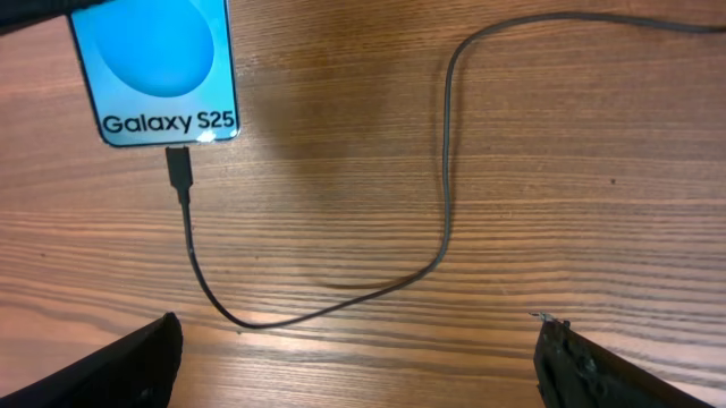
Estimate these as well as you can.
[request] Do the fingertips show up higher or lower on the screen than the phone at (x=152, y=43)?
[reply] lower
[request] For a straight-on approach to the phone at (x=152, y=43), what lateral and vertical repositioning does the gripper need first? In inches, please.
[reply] left 3.9 in; up 2.7 in
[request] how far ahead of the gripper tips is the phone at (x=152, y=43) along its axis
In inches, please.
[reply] 4.6 in
